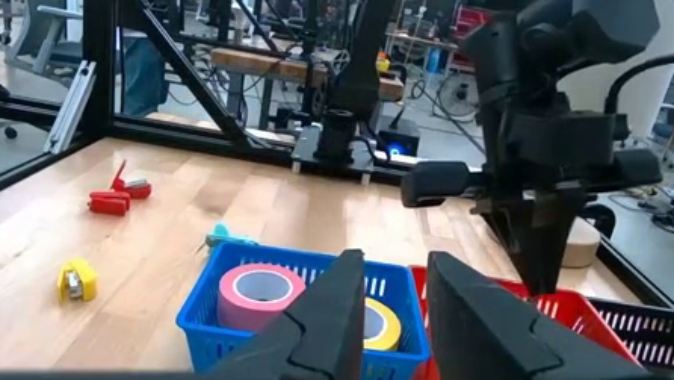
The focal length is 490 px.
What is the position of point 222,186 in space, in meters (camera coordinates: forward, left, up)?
(0.642, 0.148, 0.004)

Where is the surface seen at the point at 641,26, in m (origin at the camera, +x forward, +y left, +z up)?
(0.291, -0.185, 0.099)

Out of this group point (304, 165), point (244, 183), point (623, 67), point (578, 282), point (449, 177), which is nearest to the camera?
point (449, 177)

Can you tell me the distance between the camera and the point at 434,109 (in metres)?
3.945

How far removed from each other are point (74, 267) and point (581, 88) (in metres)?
0.518

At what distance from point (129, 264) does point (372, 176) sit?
409 mm

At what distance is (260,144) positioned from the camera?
0.763 m

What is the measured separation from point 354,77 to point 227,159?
22.8 cm

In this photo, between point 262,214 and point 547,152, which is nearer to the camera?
point 547,152

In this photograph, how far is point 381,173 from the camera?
2.482 ft

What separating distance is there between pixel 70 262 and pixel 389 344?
26.1cm

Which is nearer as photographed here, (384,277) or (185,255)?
(384,277)

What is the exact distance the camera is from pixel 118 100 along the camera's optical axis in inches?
30.40

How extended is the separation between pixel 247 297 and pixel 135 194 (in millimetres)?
280

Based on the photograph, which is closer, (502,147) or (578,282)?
(502,147)

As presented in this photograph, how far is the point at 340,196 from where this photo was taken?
26.95 inches

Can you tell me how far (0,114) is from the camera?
748 millimetres

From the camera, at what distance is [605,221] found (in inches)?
28.22

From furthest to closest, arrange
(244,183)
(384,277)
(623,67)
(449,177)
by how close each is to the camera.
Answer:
(244,183)
(623,67)
(384,277)
(449,177)

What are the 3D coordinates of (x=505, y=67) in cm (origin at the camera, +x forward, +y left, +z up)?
(35.3, -12.2, 8.9)

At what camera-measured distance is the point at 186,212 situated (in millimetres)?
551

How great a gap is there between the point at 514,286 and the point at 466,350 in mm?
353

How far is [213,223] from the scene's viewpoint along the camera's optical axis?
53.8 cm
